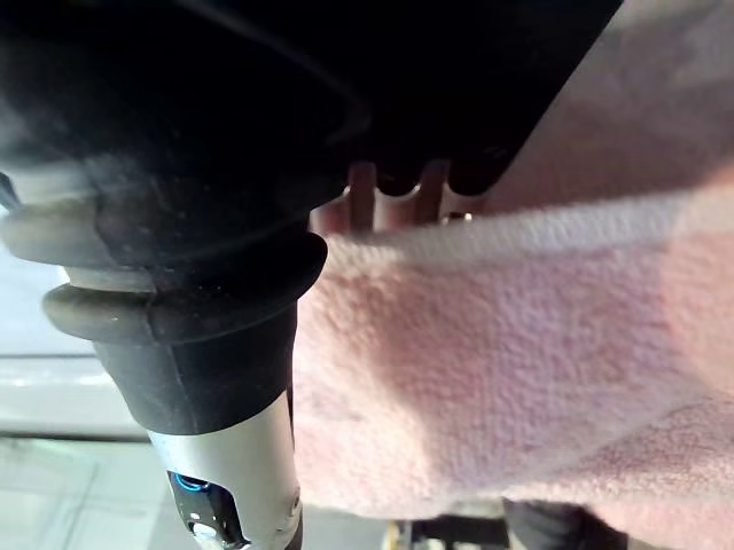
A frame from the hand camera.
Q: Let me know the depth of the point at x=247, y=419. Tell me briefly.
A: Roughly 2.5 inches.
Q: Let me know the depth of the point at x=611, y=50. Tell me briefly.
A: Roughly 3.3 inches.
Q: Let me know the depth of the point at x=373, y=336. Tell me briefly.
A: Roughly 3.3 inches.
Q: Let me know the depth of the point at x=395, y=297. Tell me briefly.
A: Roughly 3.2 inches.
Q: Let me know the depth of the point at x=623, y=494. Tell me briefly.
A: Roughly 4.4 inches.
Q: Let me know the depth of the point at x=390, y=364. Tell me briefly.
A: Roughly 3.3 inches.
